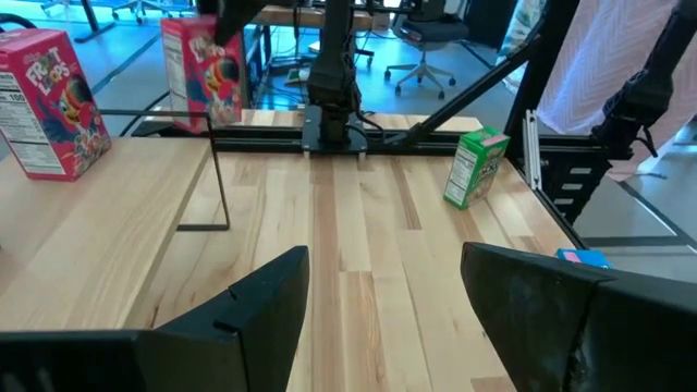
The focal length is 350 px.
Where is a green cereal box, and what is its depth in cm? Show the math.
Location: (482, 145)
Edge pixels: (461, 209), (488, 127)
Span in pixels = √((488 − 461)² + (209 − 127)²) = 86 px
Real span ≈ 13.8 cm
Distance from the camera = focal length × real span ÷ span in pixels = 350 × 13.8 ÷ 86 = 56.2 cm
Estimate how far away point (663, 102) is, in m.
0.70
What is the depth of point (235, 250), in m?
0.49
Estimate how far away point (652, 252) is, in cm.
198.9
